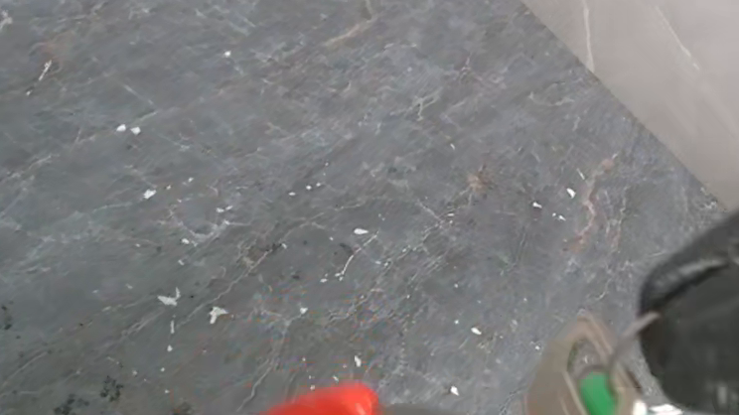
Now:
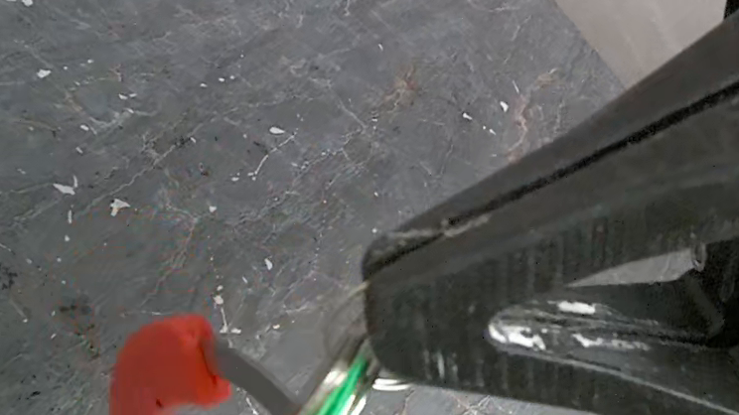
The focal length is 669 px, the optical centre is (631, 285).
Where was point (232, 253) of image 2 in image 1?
[323, 353]
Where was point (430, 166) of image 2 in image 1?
[505, 255]
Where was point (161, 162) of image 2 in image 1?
[255, 269]
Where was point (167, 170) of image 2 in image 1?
[260, 276]
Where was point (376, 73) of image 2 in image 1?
[450, 171]
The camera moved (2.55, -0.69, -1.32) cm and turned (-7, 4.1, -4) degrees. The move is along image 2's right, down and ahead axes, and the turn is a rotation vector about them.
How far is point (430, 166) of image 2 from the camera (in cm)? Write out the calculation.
Match in image 1: (505, 255)
Lens distortion: small, but non-square pixels can throw off triangulation
Depth by eye: about 53.0 cm
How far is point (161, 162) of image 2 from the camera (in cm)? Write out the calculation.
Match in image 1: (255, 269)
Lens distortion: small, but non-square pixels can throw off triangulation
Depth by eye: about 40.5 cm
